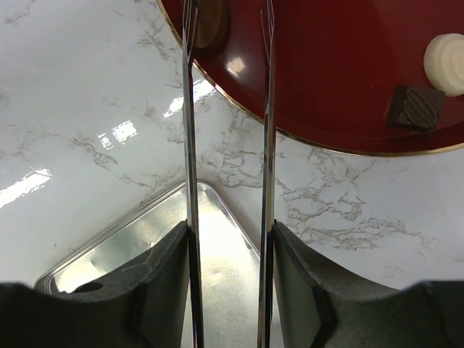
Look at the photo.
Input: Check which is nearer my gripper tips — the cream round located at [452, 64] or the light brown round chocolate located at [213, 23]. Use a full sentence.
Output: Of the light brown round chocolate located at [213, 23] and the cream round located at [452, 64], the fingertips are closer to the light brown round chocolate.
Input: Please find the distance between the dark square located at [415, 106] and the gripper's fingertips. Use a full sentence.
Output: Distance from the claw tips to the dark square located at [415, 106] is estimated at 13.7 centimetres.
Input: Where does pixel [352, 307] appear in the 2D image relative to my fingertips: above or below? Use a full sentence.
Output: Pixel [352, 307] appears below the fingertips in the 2D image.
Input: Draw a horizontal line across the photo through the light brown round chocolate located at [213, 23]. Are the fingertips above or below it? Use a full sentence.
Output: In the photo, the fingertips are below the light brown round chocolate located at [213, 23].
